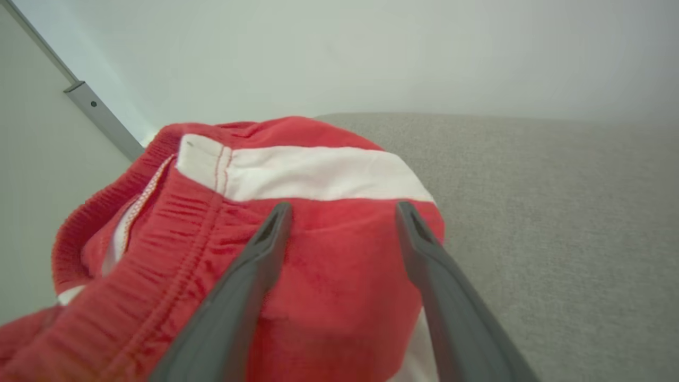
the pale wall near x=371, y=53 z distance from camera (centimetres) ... 37
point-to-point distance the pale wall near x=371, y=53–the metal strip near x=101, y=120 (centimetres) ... 65
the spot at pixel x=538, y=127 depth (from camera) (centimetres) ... 20
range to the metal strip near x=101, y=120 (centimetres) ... 58
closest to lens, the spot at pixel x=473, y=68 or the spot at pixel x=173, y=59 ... spot at pixel x=473, y=68
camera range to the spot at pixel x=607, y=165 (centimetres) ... 17
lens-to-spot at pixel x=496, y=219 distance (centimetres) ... 16
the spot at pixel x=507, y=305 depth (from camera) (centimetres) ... 13
